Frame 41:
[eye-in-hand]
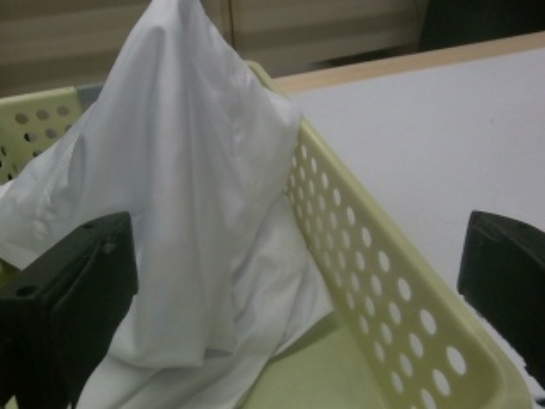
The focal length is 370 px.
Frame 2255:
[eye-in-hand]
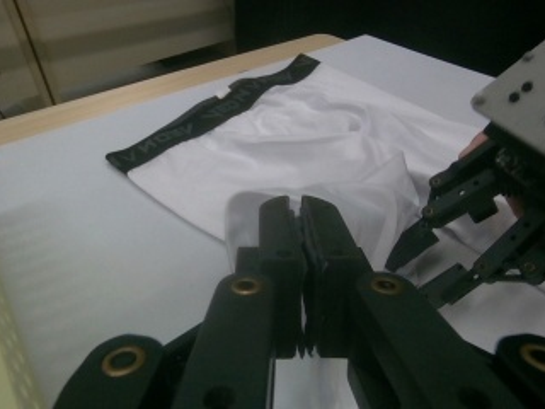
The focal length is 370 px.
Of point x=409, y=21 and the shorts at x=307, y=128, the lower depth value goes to the shorts at x=307, y=128.
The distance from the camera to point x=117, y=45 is 144.5 cm.
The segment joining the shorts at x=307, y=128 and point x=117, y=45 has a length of 134.9 cm.
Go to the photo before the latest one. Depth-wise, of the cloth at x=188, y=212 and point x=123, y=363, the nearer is the cloth at x=188, y=212.
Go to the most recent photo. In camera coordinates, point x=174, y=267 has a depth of 26.1 cm.
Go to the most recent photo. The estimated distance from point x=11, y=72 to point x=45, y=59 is 12.5 cm.
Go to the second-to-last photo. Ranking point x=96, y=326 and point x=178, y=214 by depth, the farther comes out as point x=178, y=214.
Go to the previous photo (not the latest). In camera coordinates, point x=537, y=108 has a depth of 39.7 cm.
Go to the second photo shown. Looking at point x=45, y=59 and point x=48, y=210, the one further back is point x=45, y=59.
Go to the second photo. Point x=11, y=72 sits 121.4 cm from the camera.
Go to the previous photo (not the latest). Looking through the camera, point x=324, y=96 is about 43.3 cm away.
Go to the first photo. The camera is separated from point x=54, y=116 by 27.0 cm.
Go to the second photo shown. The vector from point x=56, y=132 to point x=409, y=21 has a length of 109.3 cm.
